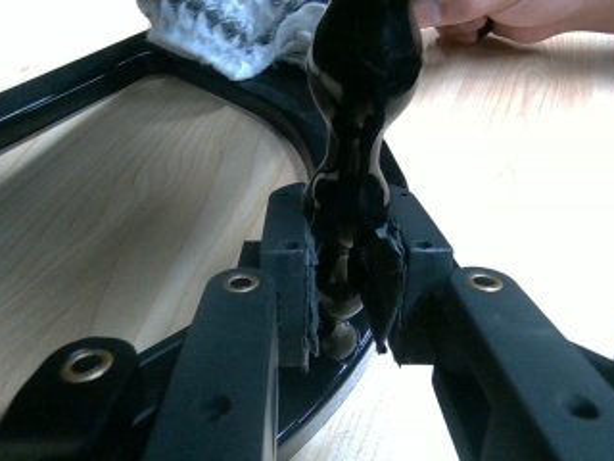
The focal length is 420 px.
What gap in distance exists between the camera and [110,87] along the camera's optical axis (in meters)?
0.25

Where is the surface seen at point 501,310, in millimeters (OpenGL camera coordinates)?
(32, -13, -67)

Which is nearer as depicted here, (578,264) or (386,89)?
(386,89)

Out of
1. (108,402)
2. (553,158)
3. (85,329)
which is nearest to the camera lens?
(108,402)

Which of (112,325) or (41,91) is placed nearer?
(112,325)

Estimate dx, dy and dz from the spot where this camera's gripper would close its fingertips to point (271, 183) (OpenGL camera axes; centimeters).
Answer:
(-2.8, 2.4, -8.7)

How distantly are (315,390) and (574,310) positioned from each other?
4.40 inches

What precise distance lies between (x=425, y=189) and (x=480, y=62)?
0.13 meters

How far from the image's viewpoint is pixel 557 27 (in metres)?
0.26

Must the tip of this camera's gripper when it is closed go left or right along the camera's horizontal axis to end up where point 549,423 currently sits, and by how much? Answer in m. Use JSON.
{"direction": "right", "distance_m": 0.017}

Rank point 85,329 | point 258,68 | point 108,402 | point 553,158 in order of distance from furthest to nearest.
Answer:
1. point 258,68
2. point 553,158
3. point 85,329
4. point 108,402

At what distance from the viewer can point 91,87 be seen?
0.24 meters

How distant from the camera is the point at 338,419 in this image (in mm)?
130

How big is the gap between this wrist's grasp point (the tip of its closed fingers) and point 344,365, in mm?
35

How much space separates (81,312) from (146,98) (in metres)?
0.14

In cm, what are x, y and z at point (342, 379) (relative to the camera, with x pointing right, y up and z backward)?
(1.0, -4.1, -11.4)

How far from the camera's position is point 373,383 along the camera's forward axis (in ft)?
0.45

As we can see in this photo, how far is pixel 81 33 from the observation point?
0.30m

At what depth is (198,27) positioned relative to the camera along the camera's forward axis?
0.737ft

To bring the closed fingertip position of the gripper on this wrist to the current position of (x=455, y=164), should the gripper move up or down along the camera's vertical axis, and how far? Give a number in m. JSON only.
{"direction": "up", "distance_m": 0.035}

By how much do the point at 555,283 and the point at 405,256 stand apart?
0.381 ft

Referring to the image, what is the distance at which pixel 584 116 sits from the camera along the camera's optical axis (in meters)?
0.24

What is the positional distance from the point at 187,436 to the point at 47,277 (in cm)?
14.6

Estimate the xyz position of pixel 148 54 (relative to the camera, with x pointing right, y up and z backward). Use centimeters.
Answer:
(-9.8, 10.9, -25.8)

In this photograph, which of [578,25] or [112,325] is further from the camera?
[578,25]

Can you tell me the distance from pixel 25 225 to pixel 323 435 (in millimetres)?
152

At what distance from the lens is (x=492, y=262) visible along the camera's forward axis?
0.558 ft
